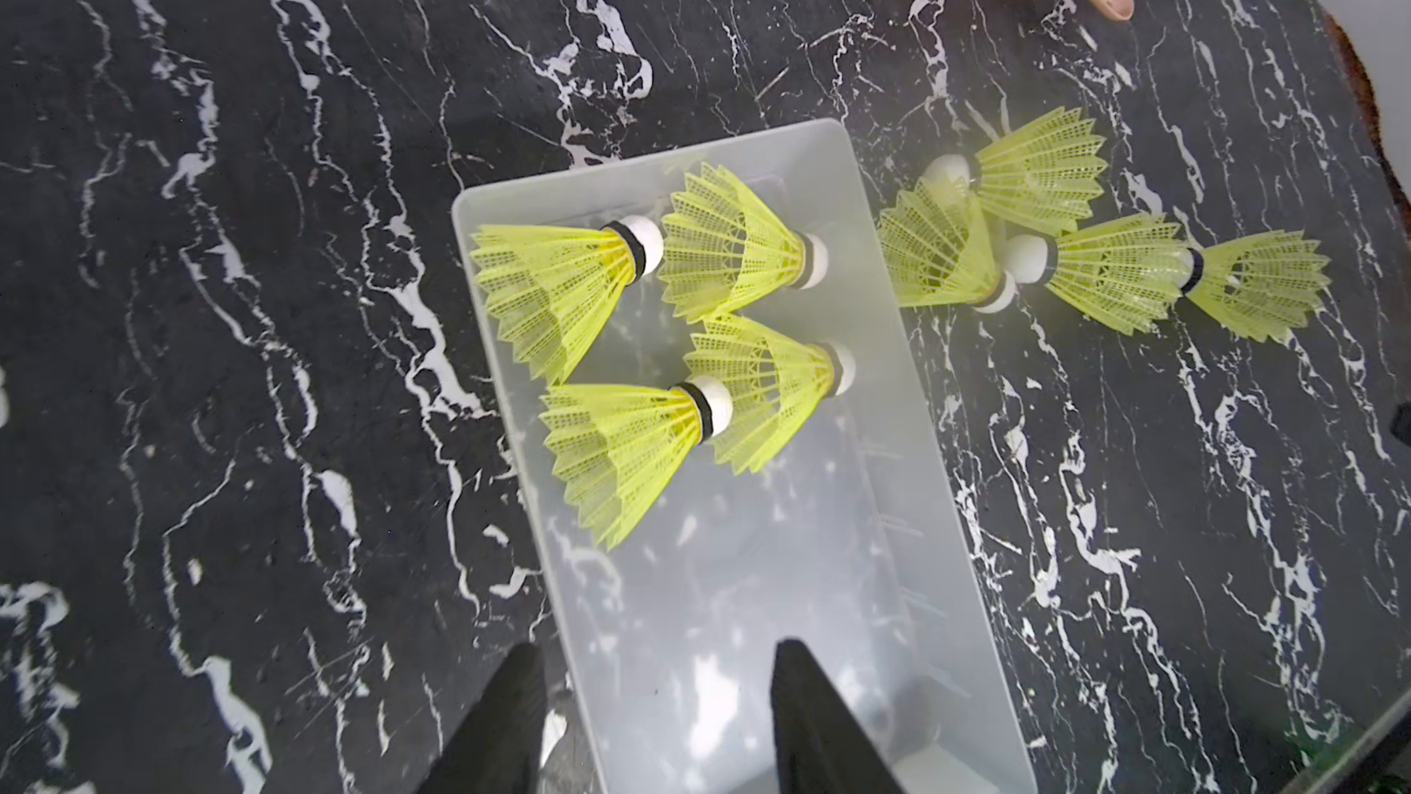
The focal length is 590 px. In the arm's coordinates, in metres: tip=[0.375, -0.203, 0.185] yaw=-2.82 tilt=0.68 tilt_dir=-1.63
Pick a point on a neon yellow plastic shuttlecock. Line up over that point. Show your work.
Neon yellow plastic shuttlecock: at (556, 275)
Going straight down, the gripper lands at: (550, 527)
Offset right in the image ~ -0.007 m
Offset up in the image ~ 0.091 m
Image right, in the arm's axes = (cos(yaw), sin(yaw)) = (cos(-2.82), sin(-2.82)) = (-0.949, -0.316)
Image up, in the arm's axes = (-sin(yaw), cos(yaw)) = (0.316, -0.949)
Move = offset right * image right + offset up * image up = -0.007 * (-0.949, -0.316) + 0.091 * (0.316, -0.949) = (0.035, -0.084) m
Goal = tip + move = (0.375, -0.203) + (0.035, -0.084) = (0.410, -0.287) m
Length of the move = sqrt(0.035**2 + (-0.084)**2) = 0.091 m
Lined up already (within 0.02 m)? 0.091 >= 0.02, so no
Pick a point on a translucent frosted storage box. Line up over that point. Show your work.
Translucent frosted storage box: at (817, 547)
Going straight down, the gripper lands at: (550, 527)
Offset right in the image ~ 0.131 m
Offset up in the image ~ -0.014 m
Image right, in the arm's axes = (cos(yaw), sin(yaw)) = (cos(-2.82), sin(-2.82)) = (-0.949, -0.316)
Image up, in the arm's axes = (-sin(yaw), cos(yaw)) = (0.316, -0.949)
Move = offset right * image right + offset up * image up = 0.131 * (-0.949, -0.316) + (-0.014) * (0.316, -0.949) = (-0.129, -0.028) m
Goal = tip + move = (0.375, -0.203) + (-0.129, -0.028) = (0.246, -0.231) m
Length of the move = sqrt((-0.129)**2 + (-0.028)**2) = 0.132 m
Lined up already (within 0.02 m)? 0.132 >= 0.02, so no
